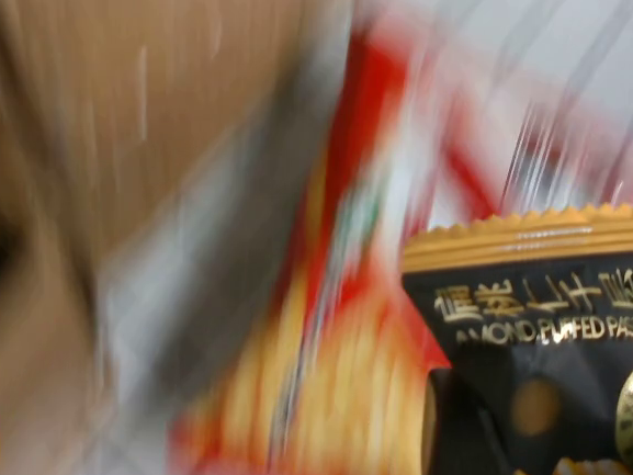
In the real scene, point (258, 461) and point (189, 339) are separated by seven centimetres, point to point.
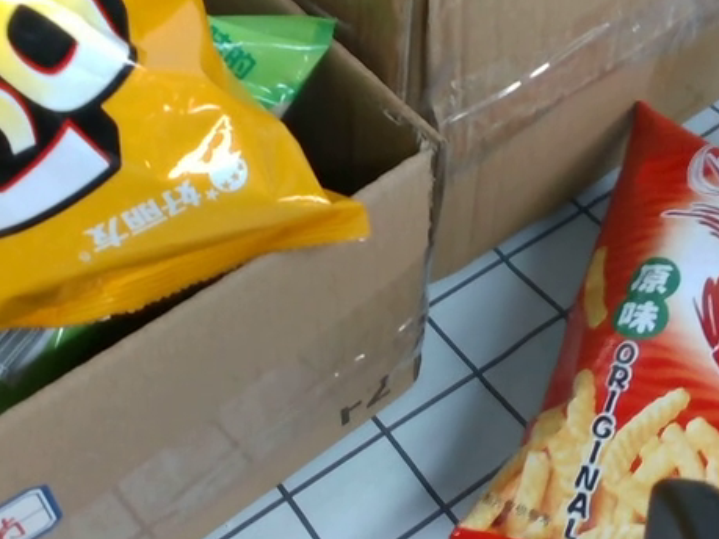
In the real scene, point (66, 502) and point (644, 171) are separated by twenty-seven centimetres, point to point.
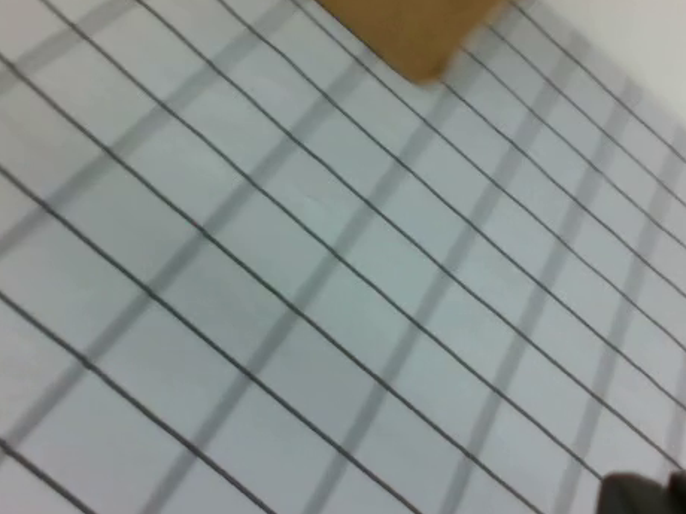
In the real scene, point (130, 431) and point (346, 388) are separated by nine centimetres, point to point.
